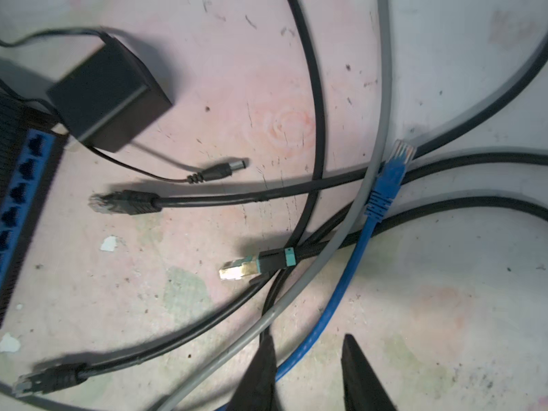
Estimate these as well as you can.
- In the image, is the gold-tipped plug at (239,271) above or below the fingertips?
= above
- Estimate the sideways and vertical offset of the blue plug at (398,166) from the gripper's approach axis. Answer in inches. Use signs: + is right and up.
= (2.1, 2.1)
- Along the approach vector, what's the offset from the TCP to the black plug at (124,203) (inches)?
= 2.7
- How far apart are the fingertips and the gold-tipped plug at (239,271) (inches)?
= 2.4
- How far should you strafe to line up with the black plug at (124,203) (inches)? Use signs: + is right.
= -4.3
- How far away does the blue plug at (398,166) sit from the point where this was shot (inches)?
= 5.0
